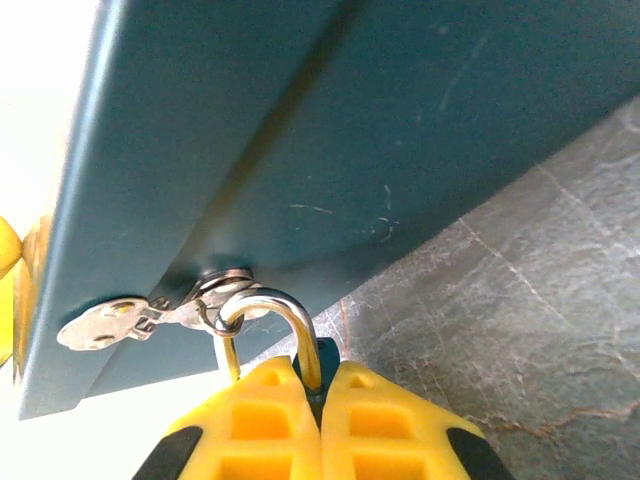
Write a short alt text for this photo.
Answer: A yellow gripper holds a shackle by a metal hasp on a dark teal metal surface.
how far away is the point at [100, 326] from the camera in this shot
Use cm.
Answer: The point at [100, 326] lies at roughly 7.7 cm from the camera.
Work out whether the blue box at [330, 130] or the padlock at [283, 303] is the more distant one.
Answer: From the camera's viewpoint, the farther of the blue box at [330, 130] and the padlock at [283, 303] is the padlock.
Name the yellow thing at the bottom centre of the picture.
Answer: Gripper fingers
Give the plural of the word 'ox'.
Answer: Oxen
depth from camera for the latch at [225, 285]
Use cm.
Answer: The estimated depth of the latch at [225, 285] from the camera is 8.0 cm.
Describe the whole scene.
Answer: A dark teal, lightly scratched metal box or cabinet fills much of the view, with a silver hasp fastened near its edge. Yellow gripper fingers reach in from the bottom beside a curved metal shackle. A grey, veined stone-like surface is on the right, and the left side is brightly overexposed.
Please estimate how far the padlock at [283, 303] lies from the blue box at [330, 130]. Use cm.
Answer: Straight-line distance, the padlock at [283, 303] to the blue box at [330, 130]: 4.0 cm.
